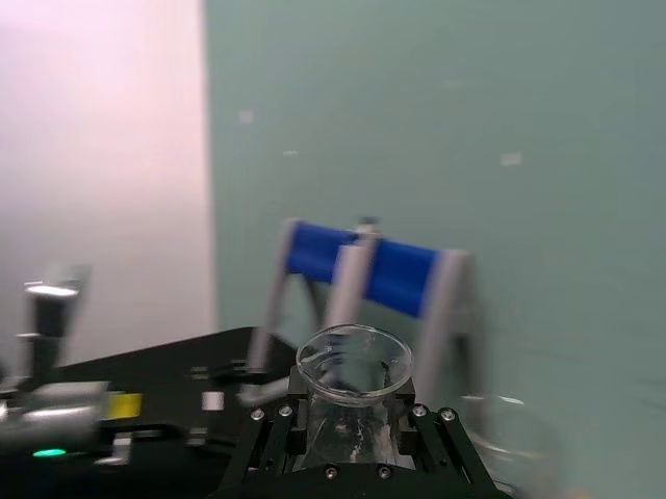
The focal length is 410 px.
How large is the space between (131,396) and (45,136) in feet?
2.502

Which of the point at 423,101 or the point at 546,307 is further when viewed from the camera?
the point at 423,101

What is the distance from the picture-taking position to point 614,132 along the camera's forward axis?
0.341 metres

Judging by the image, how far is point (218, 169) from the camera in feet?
3.369

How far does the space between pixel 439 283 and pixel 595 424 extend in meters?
0.196

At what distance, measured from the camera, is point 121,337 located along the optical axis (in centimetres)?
103.5

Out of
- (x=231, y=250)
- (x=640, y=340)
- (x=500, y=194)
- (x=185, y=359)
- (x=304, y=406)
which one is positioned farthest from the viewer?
(x=231, y=250)

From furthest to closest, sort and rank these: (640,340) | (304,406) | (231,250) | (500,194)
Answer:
(231,250)
(500,194)
(640,340)
(304,406)

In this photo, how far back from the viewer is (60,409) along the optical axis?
0.328 m

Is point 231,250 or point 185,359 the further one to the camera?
point 231,250

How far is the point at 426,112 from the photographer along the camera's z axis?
497mm

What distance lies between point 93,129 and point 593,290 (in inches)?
39.06

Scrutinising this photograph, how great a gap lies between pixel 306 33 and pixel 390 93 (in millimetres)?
237

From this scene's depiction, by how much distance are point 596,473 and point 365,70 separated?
53.9 centimetres

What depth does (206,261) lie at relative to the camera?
1.116 metres

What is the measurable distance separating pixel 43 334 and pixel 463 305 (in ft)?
1.098

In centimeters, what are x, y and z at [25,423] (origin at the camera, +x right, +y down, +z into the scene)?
(-23.7, 13.6, 31.6)

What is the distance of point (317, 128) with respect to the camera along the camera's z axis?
2.221 ft

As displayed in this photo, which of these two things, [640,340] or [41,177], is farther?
[41,177]

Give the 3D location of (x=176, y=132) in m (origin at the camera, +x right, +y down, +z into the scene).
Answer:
(-0.380, -0.290, 1.008)

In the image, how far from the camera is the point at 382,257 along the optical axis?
1.449ft

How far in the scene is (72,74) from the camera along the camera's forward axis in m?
0.872

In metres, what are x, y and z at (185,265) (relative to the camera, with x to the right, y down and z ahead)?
(-0.384, 0.042, 1.089)
